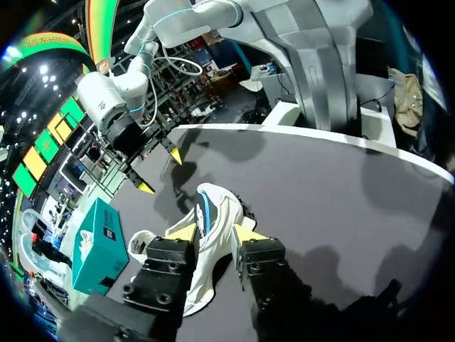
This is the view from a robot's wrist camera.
how long is the thing, the shoe tongue at <206, 211>
[cm] Tell me briefly.
=> 6.6 centimeters, roughly.
What's the range from the camera to the shoe tongue at <206, 211>? [cm] Answer in a sentence.
=> It's about 22.3 centimeters away.
